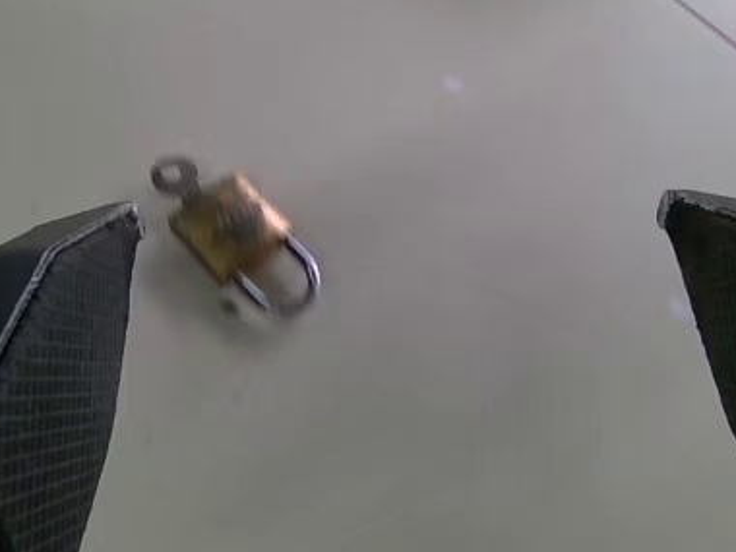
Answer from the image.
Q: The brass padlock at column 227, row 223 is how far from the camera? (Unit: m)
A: About 0.19 m.
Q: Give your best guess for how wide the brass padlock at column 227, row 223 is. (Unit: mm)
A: About 24 mm.
